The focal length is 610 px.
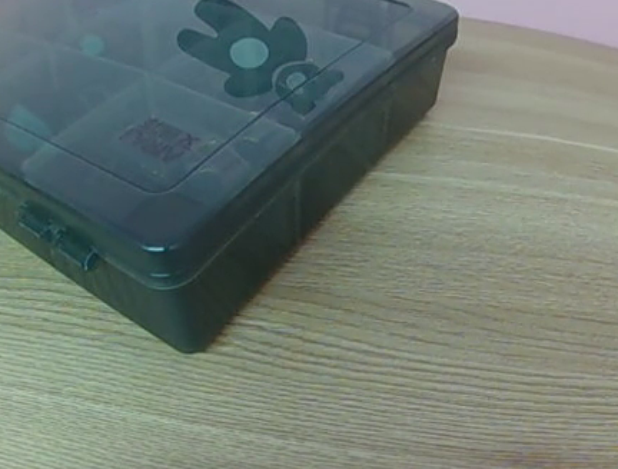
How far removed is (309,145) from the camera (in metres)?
0.200

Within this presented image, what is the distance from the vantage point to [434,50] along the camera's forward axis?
0.858ft

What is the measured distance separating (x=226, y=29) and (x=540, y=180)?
16.1 cm

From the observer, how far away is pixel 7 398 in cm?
18.9

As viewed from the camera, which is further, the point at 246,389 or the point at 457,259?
the point at 457,259

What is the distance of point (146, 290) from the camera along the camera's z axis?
0.585 ft

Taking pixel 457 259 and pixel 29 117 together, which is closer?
pixel 29 117

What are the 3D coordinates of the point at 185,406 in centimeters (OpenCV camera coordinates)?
(-4.1, 5.5, 18.9)

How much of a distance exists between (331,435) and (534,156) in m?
0.184

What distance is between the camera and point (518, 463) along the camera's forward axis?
173mm

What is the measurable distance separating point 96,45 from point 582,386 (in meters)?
0.244

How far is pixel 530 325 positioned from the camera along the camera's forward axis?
21.3 centimetres

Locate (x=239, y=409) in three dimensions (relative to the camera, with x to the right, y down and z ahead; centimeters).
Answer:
(-2.3, 5.6, 18.8)

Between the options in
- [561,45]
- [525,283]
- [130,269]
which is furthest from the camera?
[561,45]

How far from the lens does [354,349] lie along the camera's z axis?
206 mm

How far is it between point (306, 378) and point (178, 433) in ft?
0.154

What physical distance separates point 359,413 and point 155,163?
103mm

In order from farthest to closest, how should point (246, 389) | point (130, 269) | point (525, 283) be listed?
point (525, 283) > point (246, 389) > point (130, 269)

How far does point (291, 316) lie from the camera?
21.6cm

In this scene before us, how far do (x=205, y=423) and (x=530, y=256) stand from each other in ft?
0.478

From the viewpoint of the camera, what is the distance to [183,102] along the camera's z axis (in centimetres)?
20.9

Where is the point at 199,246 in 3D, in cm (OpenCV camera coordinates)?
(-3.1, 0.3, 17.0)

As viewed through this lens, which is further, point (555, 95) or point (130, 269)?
point (555, 95)
